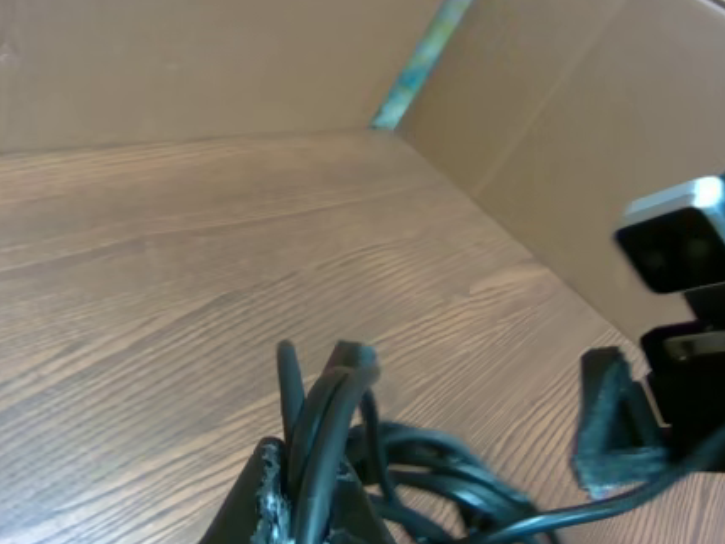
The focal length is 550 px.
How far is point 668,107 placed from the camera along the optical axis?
2.716 ft

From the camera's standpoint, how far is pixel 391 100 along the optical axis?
104.7 cm

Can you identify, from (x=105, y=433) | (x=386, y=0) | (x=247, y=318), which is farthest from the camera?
(x=386, y=0)

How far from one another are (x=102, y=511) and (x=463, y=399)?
397 mm

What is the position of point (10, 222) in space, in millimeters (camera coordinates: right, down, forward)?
(-334, -48, 491)

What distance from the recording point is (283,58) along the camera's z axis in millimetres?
755

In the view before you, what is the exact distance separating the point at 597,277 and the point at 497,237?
0.171m

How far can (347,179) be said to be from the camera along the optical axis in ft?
2.850

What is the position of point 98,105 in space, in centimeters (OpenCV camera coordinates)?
(-29.9, -18.9, 59.6)

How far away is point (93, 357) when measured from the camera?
17.19 inches

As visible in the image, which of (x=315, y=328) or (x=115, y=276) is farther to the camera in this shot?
(x=315, y=328)

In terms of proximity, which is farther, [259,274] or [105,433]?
[259,274]

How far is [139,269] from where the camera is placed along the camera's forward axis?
1.734 ft

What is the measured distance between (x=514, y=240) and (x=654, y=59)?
1.111ft

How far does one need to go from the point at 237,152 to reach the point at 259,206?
0.120 meters

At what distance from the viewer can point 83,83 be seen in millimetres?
563

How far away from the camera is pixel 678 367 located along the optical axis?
27.9 centimetres

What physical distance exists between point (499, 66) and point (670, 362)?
30.90 inches

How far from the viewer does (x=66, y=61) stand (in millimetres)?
533

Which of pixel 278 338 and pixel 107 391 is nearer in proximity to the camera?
pixel 107 391

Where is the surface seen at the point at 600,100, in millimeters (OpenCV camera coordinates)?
(362, -263, 877)

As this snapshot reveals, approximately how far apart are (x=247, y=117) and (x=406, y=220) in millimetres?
286

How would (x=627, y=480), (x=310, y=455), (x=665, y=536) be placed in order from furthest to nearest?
(x=665, y=536) → (x=627, y=480) → (x=310, y=455)
